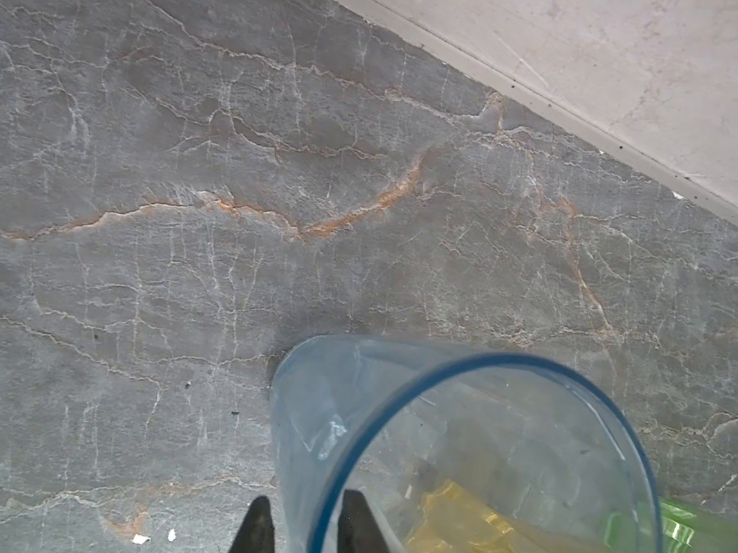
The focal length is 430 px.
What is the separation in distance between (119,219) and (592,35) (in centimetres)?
25.4

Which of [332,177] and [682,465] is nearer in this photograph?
[332,177]

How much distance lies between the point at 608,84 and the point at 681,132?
0.061 meters

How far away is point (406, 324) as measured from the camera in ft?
0.787

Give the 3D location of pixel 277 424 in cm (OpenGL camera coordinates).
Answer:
(-4.7, -6.9, -21.1)

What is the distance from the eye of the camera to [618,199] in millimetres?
293

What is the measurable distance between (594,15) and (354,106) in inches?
4.83

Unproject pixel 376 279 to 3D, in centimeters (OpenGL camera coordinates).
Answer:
(0.2, -0.1, -23.4)

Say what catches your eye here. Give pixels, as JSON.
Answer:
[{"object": "blue tumbler", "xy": [480, 498]}]

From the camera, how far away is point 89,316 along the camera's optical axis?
0.183 meters

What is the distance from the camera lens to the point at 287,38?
218 mm

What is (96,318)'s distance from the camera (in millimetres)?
184

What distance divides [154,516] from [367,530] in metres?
0.163

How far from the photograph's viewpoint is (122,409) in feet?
0.614

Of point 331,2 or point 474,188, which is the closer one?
point 331,2

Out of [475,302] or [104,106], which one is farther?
[475,302]

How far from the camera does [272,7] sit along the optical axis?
216mm

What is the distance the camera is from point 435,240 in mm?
247
